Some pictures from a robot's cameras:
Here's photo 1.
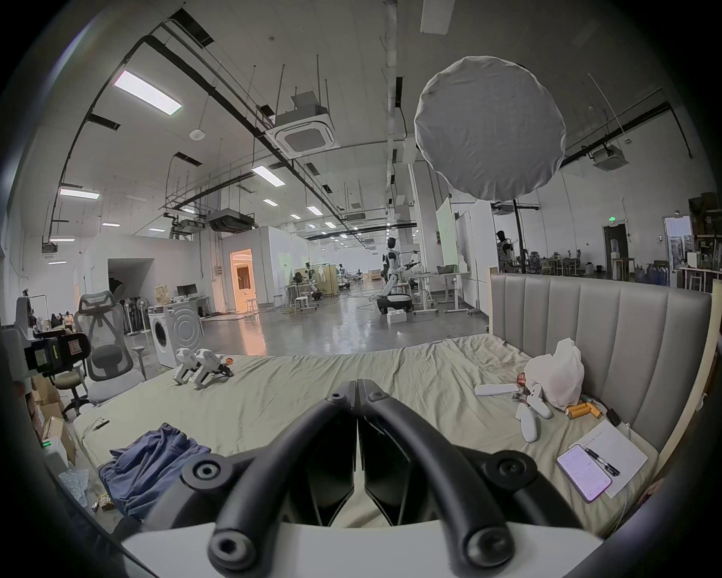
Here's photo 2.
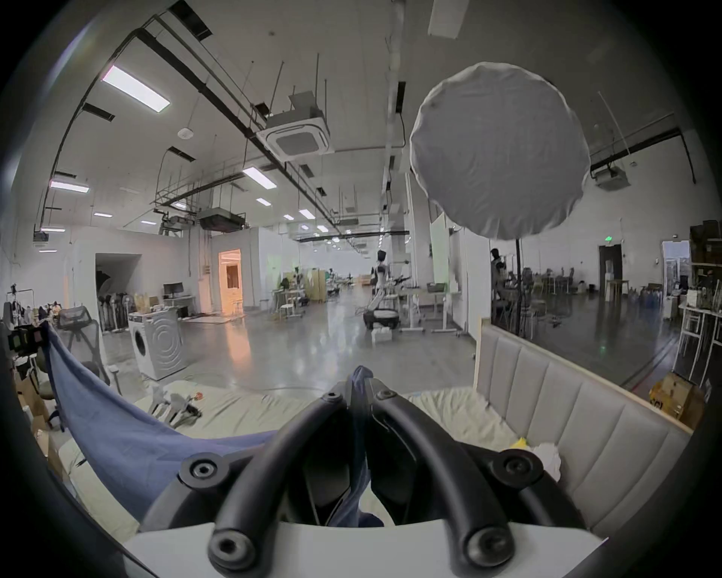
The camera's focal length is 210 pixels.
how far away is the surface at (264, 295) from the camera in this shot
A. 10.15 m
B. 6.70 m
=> B.
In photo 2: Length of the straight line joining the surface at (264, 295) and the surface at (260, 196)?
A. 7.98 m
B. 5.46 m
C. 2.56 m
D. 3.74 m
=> D.
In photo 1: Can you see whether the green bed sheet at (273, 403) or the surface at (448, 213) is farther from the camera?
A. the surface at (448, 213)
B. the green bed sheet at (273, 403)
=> A.
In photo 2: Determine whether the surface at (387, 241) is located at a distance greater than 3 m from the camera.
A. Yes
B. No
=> A.
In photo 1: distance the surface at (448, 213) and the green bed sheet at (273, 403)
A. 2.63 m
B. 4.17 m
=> B.
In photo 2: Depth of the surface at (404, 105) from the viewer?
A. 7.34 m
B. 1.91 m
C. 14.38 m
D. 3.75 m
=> D.
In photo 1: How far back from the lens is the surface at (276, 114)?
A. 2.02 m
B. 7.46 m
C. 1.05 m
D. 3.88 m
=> D.
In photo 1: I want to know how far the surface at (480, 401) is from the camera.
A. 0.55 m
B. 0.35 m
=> A.
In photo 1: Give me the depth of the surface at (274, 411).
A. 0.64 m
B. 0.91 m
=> A.
